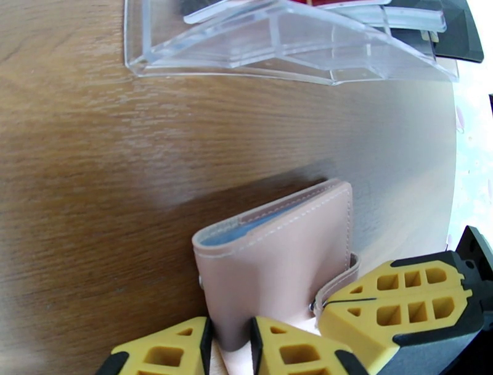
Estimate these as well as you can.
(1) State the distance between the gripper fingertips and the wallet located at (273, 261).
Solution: approx. 30 millimeters
